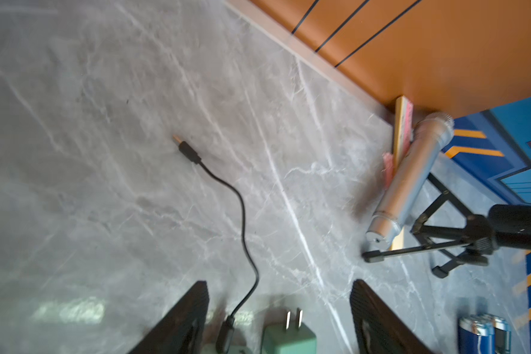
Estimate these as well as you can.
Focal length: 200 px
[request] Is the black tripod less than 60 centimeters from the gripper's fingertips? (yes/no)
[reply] Yes.
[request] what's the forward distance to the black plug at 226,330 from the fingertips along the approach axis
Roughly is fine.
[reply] About 2 centimeters.
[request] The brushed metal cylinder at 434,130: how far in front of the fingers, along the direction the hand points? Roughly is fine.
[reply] About 22 centimeters.
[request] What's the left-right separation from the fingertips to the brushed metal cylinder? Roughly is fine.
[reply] 21 centimeters right.
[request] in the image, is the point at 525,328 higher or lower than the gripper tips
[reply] Lower.
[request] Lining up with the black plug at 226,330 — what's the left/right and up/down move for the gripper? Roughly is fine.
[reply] 4 centimeters left, 7 centimeters down.
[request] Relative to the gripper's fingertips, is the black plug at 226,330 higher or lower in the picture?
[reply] Lower.
